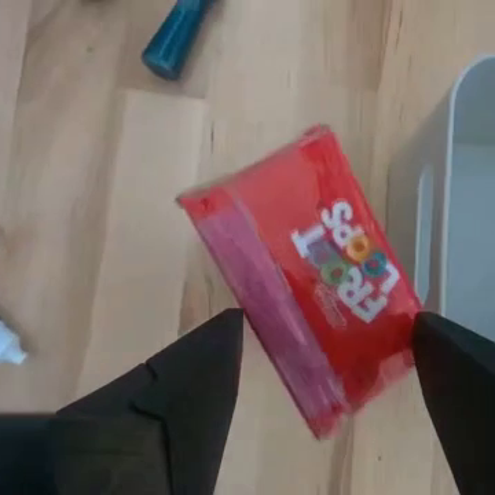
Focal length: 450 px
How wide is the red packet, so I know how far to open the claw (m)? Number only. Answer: 0.038
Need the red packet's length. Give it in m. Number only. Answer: 0.062
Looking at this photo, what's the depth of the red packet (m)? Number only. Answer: 0.107
